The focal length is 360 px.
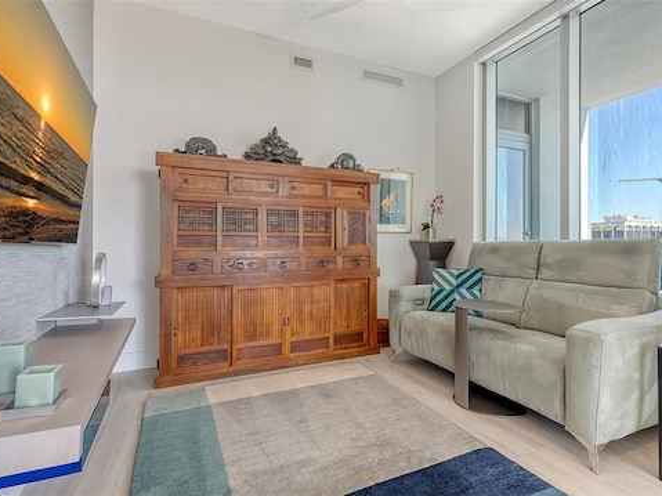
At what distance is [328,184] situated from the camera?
336 centimetres

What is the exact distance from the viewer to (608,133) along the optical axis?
2.92 m

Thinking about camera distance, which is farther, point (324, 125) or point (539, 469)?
point (324, 125)

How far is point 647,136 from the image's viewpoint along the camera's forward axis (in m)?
2.64

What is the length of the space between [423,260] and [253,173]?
2.18 metres

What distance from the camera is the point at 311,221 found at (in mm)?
3325

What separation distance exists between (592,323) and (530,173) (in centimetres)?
257

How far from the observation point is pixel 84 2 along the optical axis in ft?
9.47

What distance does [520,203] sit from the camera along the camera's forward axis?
149 inches

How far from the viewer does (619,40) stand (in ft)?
9.57

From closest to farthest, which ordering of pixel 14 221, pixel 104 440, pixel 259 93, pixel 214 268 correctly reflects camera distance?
pixel 14 221
pixel 104 440
pixel 214 268
pixel 259 93

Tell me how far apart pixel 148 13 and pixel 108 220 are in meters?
1.87

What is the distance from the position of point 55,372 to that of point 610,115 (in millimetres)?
3987

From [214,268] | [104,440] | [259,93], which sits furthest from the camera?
[259,93]

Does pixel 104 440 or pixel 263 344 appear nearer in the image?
pixel 104 440

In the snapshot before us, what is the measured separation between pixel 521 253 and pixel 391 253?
159 centimetres

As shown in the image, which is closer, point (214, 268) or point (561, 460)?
point (561, 460)

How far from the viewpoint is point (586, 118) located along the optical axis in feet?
10.0

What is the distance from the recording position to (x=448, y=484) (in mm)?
1566

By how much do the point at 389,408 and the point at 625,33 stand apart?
3594 mm

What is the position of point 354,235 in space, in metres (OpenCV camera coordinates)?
(0.24, -0.12, 3.49)

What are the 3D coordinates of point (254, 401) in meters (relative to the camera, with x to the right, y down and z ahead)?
(-0.51, 1.05, 2.50)

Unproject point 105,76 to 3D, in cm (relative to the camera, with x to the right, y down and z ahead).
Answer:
(-190, -145, 319)
